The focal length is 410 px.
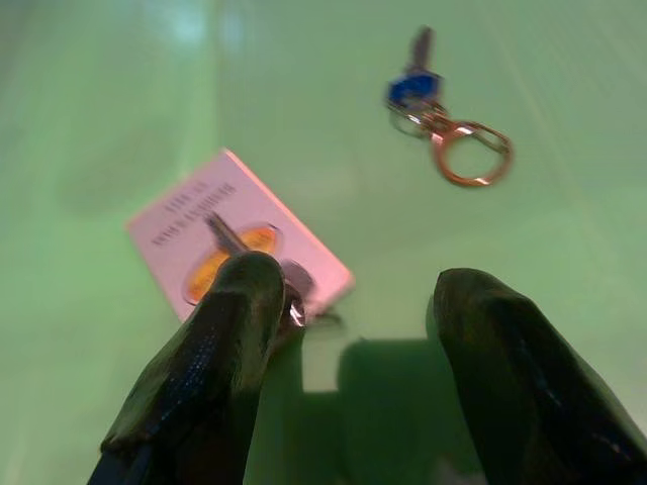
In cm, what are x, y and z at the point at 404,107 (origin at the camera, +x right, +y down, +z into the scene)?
(2.8, -5.0, 15.2)

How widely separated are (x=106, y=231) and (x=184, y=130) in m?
0.059

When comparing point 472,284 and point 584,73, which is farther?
point 584,73

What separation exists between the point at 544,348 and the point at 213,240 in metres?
0.107

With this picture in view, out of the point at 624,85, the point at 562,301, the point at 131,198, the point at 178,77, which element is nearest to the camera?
the point at 562,301

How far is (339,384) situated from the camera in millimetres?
119

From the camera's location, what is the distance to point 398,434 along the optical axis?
0.109 meters

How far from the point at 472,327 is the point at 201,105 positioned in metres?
0.171

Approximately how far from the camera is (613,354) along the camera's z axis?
0.108m

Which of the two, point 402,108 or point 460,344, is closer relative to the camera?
point 460,344

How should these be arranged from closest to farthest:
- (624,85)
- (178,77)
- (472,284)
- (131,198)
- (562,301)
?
(472,284) < (562,301) < (624,85) < (131,198) < (178,77)

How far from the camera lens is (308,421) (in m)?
0.116

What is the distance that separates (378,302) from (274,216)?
4.5cm

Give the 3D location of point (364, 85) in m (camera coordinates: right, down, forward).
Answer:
(0.015, -0.068, 0.174)

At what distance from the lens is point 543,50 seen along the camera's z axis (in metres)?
0.162

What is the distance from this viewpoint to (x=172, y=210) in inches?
6.08

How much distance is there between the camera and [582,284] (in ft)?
0.389

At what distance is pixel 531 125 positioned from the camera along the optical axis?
5.78 inches

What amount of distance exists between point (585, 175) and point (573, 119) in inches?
0.95

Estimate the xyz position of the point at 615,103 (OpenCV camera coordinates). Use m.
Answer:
(0.101, -0.050, 0.144)

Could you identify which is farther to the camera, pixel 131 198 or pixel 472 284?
pixel 131 198

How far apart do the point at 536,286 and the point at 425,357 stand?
0.130 feet

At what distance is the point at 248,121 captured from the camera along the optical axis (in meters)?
0.184
